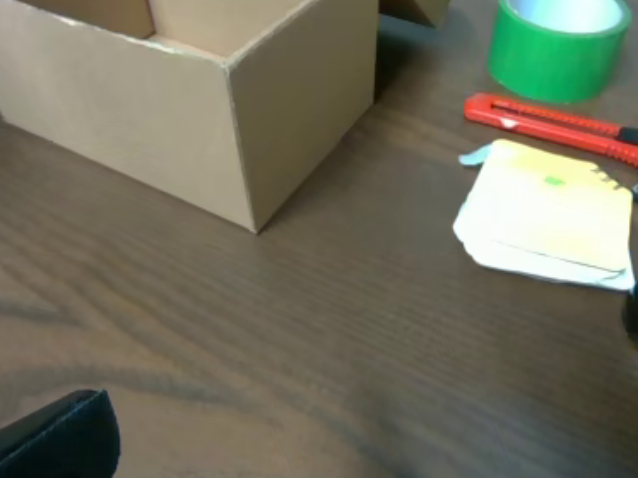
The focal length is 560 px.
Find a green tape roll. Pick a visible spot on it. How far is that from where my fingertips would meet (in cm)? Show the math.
Where the fingertips would meet: at (375, 431), depth ≈ 9.5 cm
Green tape roll: at (561, 67), depth ≈ 36.0 cm
Forward = object depth - fingertip depth = 36.0 - 9.5 = 26.5 cm
Right of the fingertips ≈ 12.1 cm
Down from the fingertips ≈ -13.9 cm
Distance = √(forward² + right² + down²) = √(26.5² + 12.1² + (-13.9)²) = 32.3 cm
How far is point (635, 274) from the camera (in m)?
0.281
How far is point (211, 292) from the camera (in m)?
0.265
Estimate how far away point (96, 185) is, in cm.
31.0
